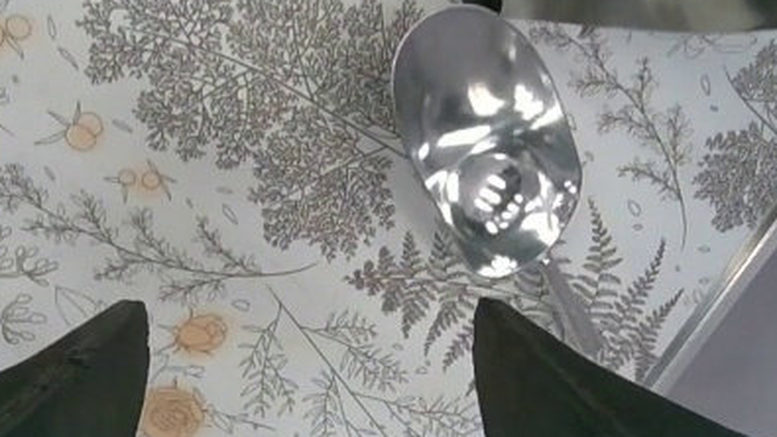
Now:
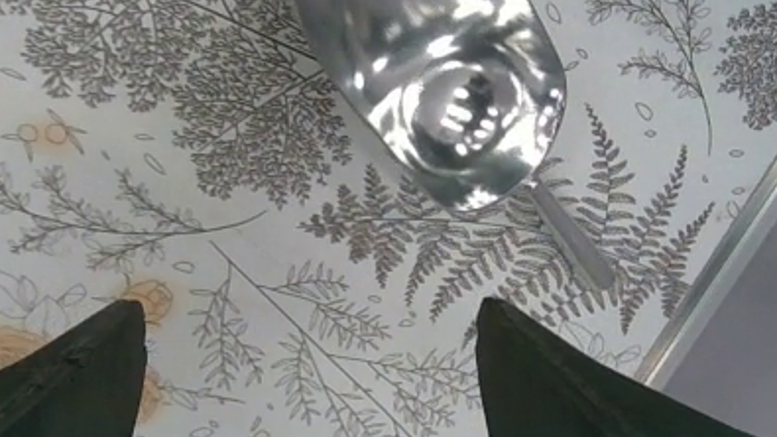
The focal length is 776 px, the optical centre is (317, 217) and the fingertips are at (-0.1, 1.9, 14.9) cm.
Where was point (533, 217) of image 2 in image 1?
[537, 288]
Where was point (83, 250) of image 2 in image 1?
[157, 283]
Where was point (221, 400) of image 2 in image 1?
[255, 426]
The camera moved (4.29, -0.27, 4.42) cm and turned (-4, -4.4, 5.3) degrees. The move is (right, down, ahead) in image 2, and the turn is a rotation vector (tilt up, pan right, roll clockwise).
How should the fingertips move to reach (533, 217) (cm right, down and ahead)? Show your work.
Same point in image 1: (537, 288)
Lens distortion: small
With the camera's turn undone = (537, 288) rotated by (4, 4.4, -5.3) degrees = (605, 211)
Shift in x = 605 − 533 = 72 px
Pixels from centre = 605 − 317 = 288 px
Depth = (focal length × move right − pixels from centre × move ahead) ÷ shift = (776 × 4.29 − 288 × 4.42) ÷ 72 = (3329.04 − 1272.96) ÷ 72 = 2056.08 ÷ 72 = 28.6 cm
Right of the camera = (x − centre x) × depth ÷ focal length = (533 − 317) × 28.6 ÷ 776 = 8.0 cm
Down from the camera = (y − centre y) × depth ÷ focal length = (217 − 217) × 28.6 ÷ 776 = 0.0 cm
From the fingertips = (right, down, depth) − fingertips = (8.0, 0.0, 28.6) − (-0.1, 1.9, 14.9) = (8.1, -1.9, 13.7) cm
Between the fingers? no
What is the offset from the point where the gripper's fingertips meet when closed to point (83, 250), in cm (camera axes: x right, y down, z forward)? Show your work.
Same point in image 1: (157, 283)
Lens distortion: small
With the camera's turn undone = (157, 283) rotated by (4, 4.4, -5.3) degrees = (223, 240)
Shift in x = 223 − 83 = 140 px
Pixels from centre = 223 − 317 = -94 px
Depth = (focal length × move right − pixels from centre × move ahead) ÷ shift = (776 × 4.29 − (-94) × 4.42) ÷ 140 = (3329.04 − (-415.48)) ÷ 140 = 3744.52 ÷ 140 = 26.7 cm
Right of the camera = (x − centre x) × depth ÷ focal length = (83 − 317) × 26.7 ÷ 776 = -8.1 cm
Down from the camera = (y − centre y) × depth ÷ focal length = (250 − 217) × 26.7 ÷ 776 = 1.1 cm
From the fingertips = (right, down, depth) − fingertips = (-8.1, 1.1, 26.7) − (-0.1, 1.9, 14.9) = (-8.0, -0.8, 11.8) cm
Between the fingers? no
